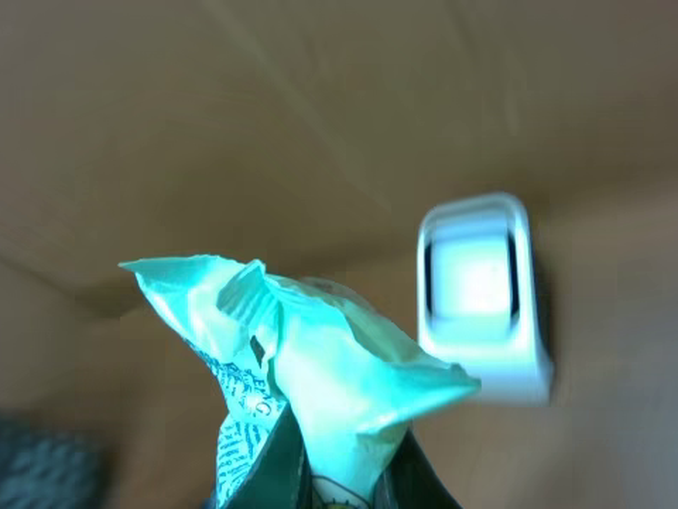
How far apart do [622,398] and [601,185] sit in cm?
17.1

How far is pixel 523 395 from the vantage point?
1.100 feet

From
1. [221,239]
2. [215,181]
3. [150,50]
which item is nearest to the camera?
[150,50]

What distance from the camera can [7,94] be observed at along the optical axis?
0.416 metres

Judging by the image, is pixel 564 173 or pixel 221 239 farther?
pixel 221 239

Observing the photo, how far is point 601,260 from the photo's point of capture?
37.4 cm

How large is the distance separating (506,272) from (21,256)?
2.387ft

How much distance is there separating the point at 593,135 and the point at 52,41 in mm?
425

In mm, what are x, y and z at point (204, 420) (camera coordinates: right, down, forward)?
(-162, 200, 551)

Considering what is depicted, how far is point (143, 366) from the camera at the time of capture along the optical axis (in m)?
0.690

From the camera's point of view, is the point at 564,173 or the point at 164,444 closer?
the point at 564,173

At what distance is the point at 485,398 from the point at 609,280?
13.6cm

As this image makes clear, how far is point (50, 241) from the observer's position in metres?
0.651

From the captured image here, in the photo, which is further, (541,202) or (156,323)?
(156,323)

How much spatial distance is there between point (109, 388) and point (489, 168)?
0.649 metres

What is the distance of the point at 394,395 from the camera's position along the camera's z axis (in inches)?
2.74

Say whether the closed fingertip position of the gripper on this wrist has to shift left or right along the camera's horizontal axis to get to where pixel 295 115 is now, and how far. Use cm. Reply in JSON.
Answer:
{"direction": "left", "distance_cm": 3.6}

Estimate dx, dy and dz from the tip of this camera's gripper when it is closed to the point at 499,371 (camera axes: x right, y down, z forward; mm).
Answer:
(111, 46, 222)

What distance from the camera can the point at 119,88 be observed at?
0.387m

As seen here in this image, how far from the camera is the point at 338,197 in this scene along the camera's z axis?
453 mm

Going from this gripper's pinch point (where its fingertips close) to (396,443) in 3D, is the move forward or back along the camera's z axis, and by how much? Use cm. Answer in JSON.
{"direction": "back", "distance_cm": 2.4}

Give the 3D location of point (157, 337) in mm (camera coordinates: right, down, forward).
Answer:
(-282, 128, 712)

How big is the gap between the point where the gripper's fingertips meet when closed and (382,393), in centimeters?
2.9

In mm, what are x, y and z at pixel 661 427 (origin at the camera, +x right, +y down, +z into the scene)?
(209, 112, 293)

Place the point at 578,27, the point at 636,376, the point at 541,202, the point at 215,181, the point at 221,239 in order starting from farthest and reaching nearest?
the point at 221,239
the point at 215,181
the point at 541,202
the point at 636,376
the point at 578,27

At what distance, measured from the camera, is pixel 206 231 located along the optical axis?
21.63 inches

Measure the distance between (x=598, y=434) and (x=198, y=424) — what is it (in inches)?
16.92
